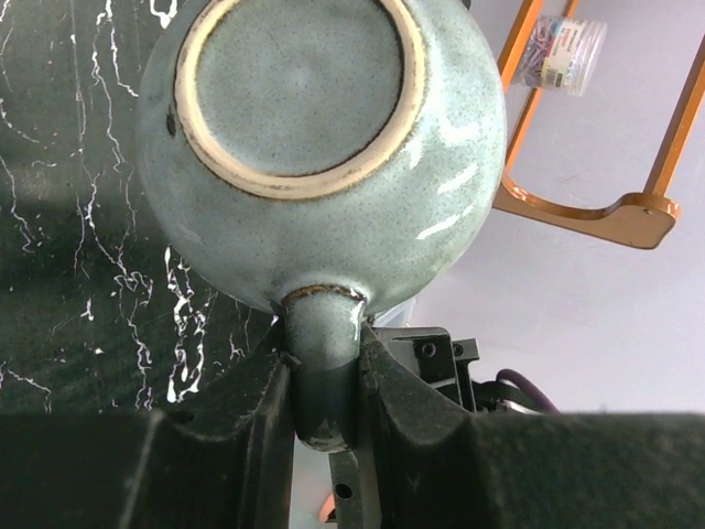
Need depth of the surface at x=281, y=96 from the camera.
9.8 cm from the camera.

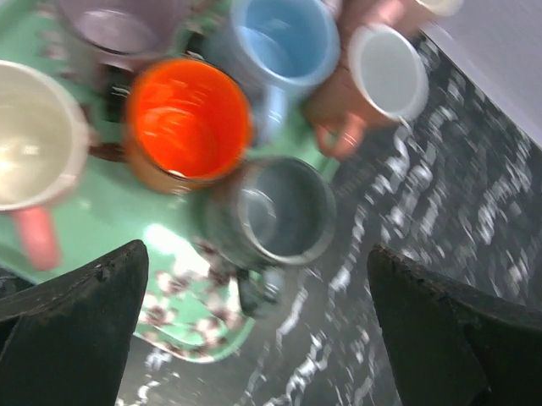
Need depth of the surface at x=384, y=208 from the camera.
43.1 cm from the camera.

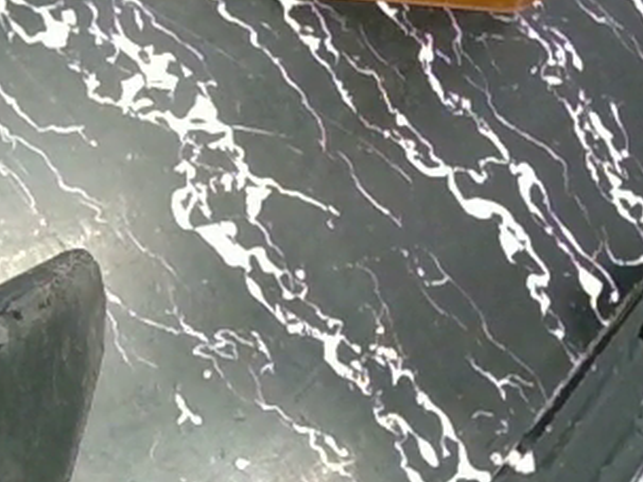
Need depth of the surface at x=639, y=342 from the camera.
56.4 cm from the camera.

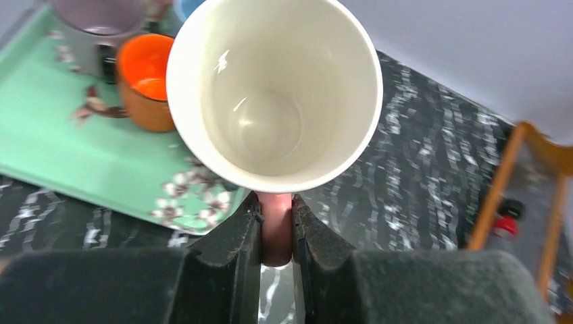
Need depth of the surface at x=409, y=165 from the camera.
55.2 cm from the camera.

